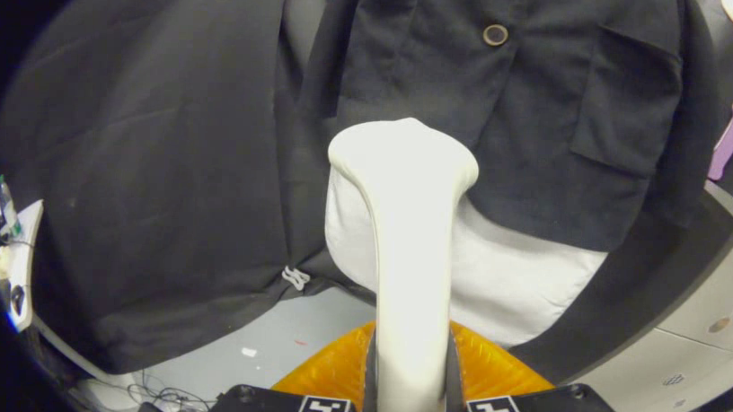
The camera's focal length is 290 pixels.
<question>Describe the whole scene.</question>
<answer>A gripper with orange fingers holds a long, smooth white object with a flared end in front of a dark jacket with a button and a pocket. White cloth shows below the jacket, and a large black cloth hangs to the left. Some cables lie at the lower left, and pale panels are visible at the lower right.</answer>
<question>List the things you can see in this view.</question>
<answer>Dark jacket, white cloth, black cloth, white flared object, orange gripper fingers, cables</answer>
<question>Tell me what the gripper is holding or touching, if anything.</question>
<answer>A long white object with a flared end</answer>
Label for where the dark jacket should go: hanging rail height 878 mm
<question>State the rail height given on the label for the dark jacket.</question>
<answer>The label gives a hanging rail height of 878 mm.</answer>
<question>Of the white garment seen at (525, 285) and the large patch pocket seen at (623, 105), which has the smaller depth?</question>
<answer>The nearer one is the large patch pocket.</answer>
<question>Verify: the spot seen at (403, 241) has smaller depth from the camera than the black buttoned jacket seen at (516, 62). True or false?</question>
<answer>true</answer>
